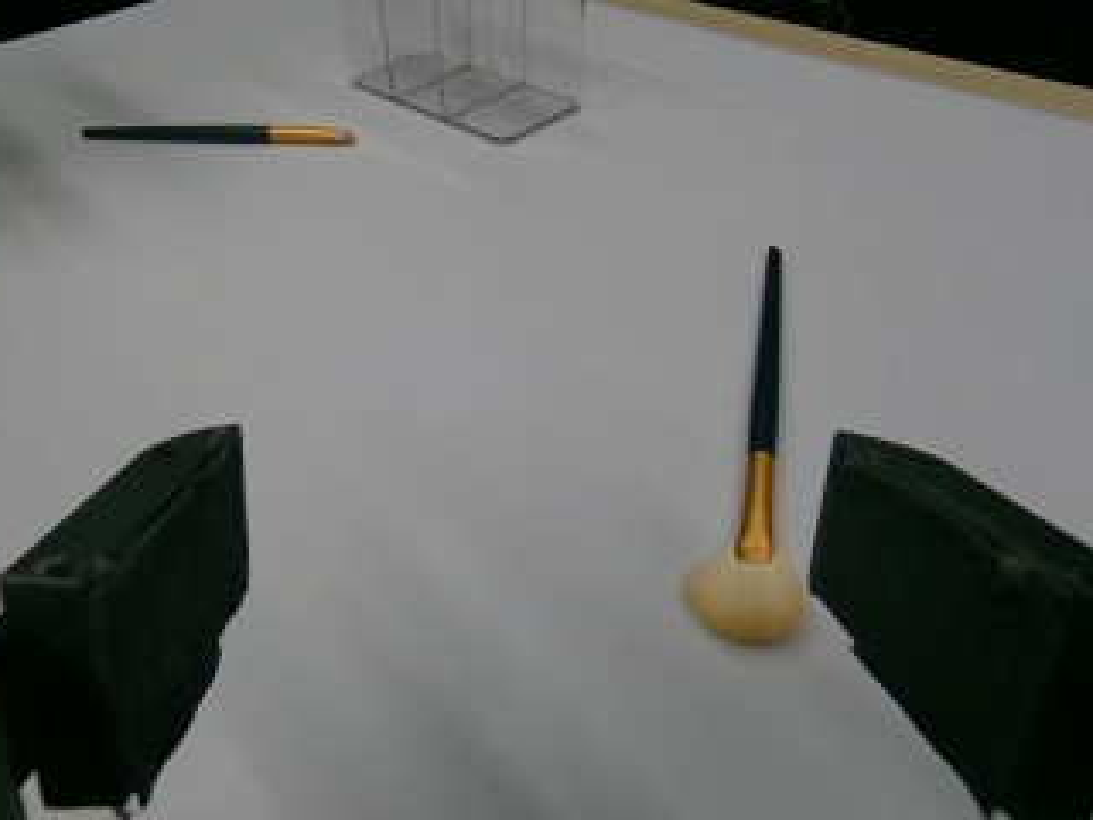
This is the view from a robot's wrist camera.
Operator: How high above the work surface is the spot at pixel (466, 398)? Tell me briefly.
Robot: Relative to the work surface, the height of the spot at pixel (466, 398) is 0.0 centimeters.
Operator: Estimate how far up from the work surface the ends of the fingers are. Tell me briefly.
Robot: The tool tip's height over the work surface is 8.0 centimeters.
